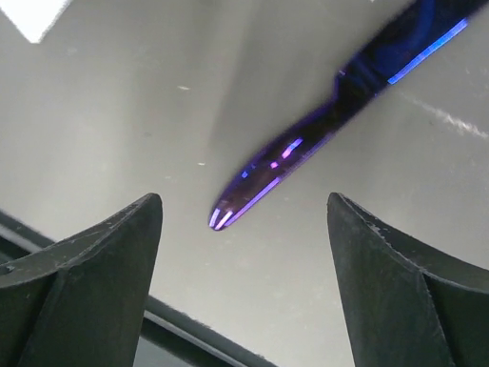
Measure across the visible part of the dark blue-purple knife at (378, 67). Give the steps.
Physical span: about 1.8 cm
Opposite edges: (363, 49), (392, 83)
Span in pixels = sqrt((392 - 363)^2 + (83 - 49)^2) = 45 px
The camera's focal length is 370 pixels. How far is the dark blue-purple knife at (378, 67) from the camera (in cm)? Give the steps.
Distance from the camera = focal length * physical span / span in pixels = 370 * 1.8 / 45 = 14.8 cm
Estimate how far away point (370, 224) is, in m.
0.108
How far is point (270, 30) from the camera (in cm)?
16.0
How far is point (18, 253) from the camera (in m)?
0.268
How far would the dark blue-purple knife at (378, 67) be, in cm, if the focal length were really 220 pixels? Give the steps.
Distance from the camera = focal length * physical span / span in pixels = 220 * 1.8 / 45 = 8.8 cm
